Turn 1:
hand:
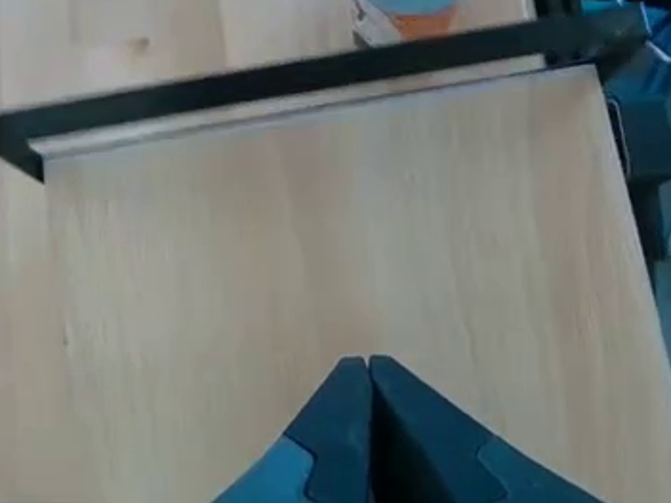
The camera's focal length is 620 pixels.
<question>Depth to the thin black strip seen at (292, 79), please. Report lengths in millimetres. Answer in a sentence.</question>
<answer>By my estimate, the thin black strip seen at (292, 79) is 184 mm from the camera.</answer>
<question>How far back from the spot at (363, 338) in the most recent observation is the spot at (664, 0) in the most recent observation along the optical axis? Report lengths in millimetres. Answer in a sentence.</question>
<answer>Behind the spot at (363, 338) in the most recent observation, at a greater camera distance, sits the spot at (664, 0) in the most recent observation, by 1005 mm.</answer>
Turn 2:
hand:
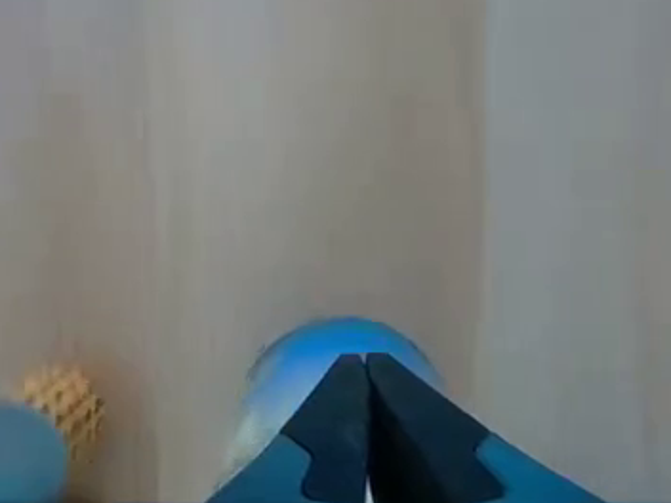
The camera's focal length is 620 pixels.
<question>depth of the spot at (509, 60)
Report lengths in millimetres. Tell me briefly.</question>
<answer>The spot at (509, 60) sits 194 mm from the camera.</answer>
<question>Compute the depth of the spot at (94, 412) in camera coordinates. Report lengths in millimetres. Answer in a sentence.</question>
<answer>The spot at (94, 412) appears at a camera distance of 347 mm.</answer>
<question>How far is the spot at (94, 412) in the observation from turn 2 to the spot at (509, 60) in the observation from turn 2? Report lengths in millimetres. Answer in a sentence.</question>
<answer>The 3D distance between the spot at (94, 412) in the observation from turn 2 and the spot at (509, 60) in the observation from turn 2 comes to 289 mm.</answer>
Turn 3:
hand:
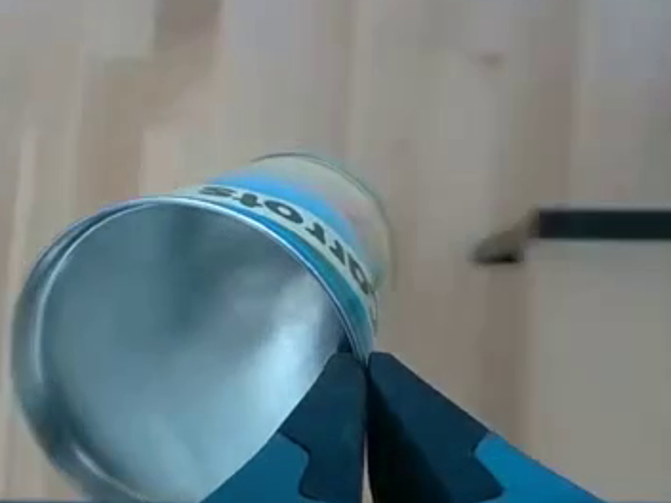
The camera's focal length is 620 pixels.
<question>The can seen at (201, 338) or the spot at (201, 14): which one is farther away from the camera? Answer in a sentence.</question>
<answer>Of the two, the can seen at (201, 338) and the spot at (201, 14), the farther is the spot at (201, 14).</answer>
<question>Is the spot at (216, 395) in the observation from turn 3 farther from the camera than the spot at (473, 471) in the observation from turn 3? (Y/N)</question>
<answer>Y.</answer>
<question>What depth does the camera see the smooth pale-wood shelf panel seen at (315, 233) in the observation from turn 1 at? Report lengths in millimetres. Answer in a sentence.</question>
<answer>The distance from the camera to the smooth pale-wood shelf panel seen at (315, 233) in the observation from turn 1 is 208 mm.</answer>
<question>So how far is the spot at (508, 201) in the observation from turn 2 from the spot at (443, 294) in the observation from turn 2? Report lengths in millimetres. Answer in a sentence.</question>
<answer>The segment joining the spot at (508, 201) in the observation from turn 2 and the spot at (443, 294) in the observation from turn 2 has a length of 36 mm.</answer>
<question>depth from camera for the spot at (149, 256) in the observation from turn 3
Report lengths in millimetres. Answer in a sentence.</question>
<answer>In camera coordinates, the spot at (149, 256) in the observation from turn 3 has a depth of 124 mm.</answer>
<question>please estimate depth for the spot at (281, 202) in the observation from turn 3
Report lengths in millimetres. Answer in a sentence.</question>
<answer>The spot at (281, 202) in the observation from turn 3 appears at a camera distance of 127 mm.</answer>
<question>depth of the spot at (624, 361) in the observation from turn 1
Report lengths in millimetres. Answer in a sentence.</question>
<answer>The range from the camera to the spot at (624, 361) in the observation from turn 1 is 203 mm.</answer>
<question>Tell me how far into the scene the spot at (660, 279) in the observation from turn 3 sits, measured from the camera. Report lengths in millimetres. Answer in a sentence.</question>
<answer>The image puts the spot at (660, 279) in the observation from turn 3 at a depth of 244 mm.</answer>
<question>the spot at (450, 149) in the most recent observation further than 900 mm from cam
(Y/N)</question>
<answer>N.</answer>
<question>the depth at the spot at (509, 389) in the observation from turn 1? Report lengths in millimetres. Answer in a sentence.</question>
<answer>Measured from the camera, the spot at (509, 389) in the observation from turn 1 is 201 mm away.</answer>
